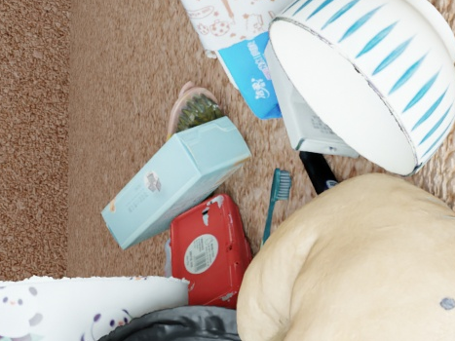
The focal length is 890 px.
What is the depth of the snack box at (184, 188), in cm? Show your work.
Edge pixels: (113, 237), (235, 125)
Actual size ≈ 17.0 cm
Size in pixels = sqrt((235 - 113)^2 + (237 - 125)^2) = 166 px
Depth = focal length * actual size / size in pixels = 890 * 17.0 / 166 = 91.1 cm
